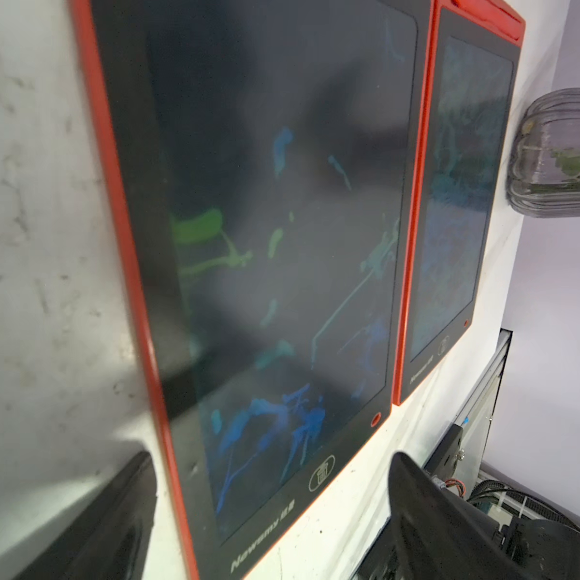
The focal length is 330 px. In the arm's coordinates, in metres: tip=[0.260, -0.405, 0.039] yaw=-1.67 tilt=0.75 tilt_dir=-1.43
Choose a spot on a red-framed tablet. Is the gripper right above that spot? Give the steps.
Red-framed tablet: pixel (477, 27)
Spot straight below the gripper: (228, 424)
Gap right in the image ~ 0.170 m
Gap up in the image ~ 0.149 m
Image right, in the arm's axes = (cos(yaw), sin(yaw)) = (cos(-1.67), sin(-1.67)) = (-0.099, -0.995)
Image up, in the arm's axes = (-sin(yaw), cos(yaw)) = (0.995, -0.099)
Move = gap right * image right + gap up * image up = 0.170 * (-0.099, -0.995) + 0.149 * (0.995, -0.099) = (0.131, -0.184) m
Target = tip + move = (0.260, -0.405) + (0.131, -0.184) = (0.391, -0.589) m
Distance to move = sqrt(0.131**2 + (-0.184)**2) = 0.226 m
Lined up (within 0.02 m)? 0.226 >= 0.02, so no
